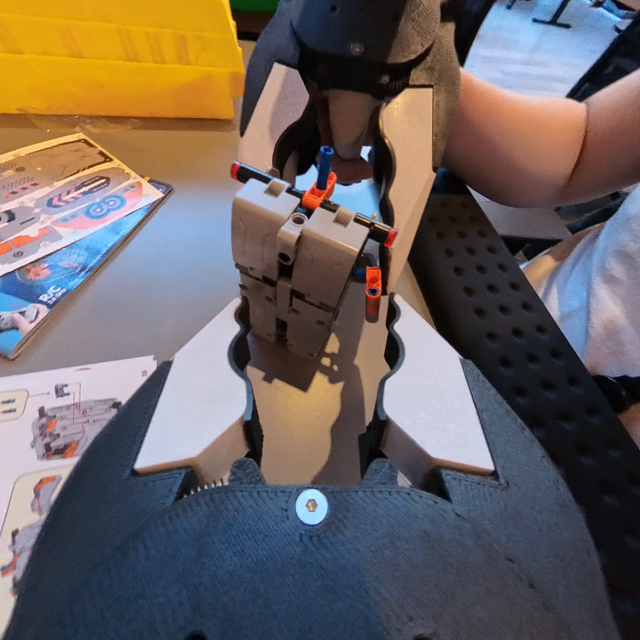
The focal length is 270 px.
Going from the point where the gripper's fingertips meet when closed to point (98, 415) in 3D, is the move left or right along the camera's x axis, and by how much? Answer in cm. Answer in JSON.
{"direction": "left", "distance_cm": 13.4}

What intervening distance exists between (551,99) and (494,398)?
1.128 feet

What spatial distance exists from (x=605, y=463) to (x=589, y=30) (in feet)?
19.151

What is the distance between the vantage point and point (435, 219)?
0.265m

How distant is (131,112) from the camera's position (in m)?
0.297

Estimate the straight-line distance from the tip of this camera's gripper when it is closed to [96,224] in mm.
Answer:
212

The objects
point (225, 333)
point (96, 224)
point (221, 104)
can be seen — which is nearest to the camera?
point (225, 333)

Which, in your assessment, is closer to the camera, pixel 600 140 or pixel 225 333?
pixel 225 333

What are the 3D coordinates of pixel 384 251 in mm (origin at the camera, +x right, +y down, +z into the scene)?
(33, -35, 136)

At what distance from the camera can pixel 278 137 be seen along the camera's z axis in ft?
0.446

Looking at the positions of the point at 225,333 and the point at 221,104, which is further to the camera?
the point at 221,104

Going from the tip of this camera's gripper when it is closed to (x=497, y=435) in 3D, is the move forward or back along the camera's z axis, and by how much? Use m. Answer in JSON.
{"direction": "back", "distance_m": 0.087}

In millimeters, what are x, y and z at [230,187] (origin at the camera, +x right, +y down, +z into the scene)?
(-91, -135, 273)

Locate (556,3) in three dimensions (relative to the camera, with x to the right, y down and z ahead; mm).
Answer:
(3073, -4114, 3494)

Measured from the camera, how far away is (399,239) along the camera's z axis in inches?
5.29

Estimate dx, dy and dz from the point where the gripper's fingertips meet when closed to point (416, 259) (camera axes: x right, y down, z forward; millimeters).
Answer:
(91, -42, 99)

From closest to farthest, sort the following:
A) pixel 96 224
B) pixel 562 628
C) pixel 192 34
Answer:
pixel 562 628 → pixel 96 224 → pixel 192 34

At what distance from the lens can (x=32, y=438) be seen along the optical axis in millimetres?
154

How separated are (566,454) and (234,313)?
223 millimetres

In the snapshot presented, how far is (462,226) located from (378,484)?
27.5 cm

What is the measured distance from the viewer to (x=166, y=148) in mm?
286

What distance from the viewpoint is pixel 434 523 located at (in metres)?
0.048

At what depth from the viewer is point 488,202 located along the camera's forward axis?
0.478m

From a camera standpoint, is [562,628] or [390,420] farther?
[390,420]

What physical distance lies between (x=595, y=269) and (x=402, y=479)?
10.22 inches

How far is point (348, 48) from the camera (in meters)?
0.130

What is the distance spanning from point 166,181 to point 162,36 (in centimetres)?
12.6
